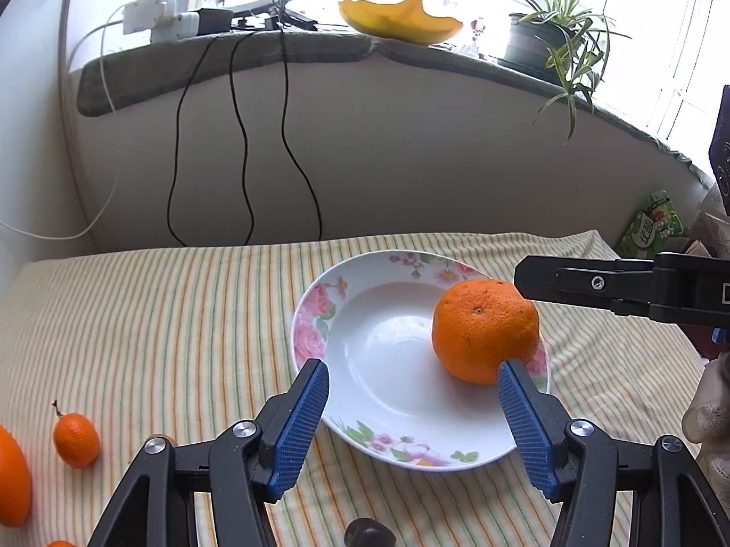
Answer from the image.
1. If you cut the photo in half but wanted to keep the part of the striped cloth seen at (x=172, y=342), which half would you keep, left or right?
Left
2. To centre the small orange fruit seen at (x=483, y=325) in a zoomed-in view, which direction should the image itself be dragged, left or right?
Left
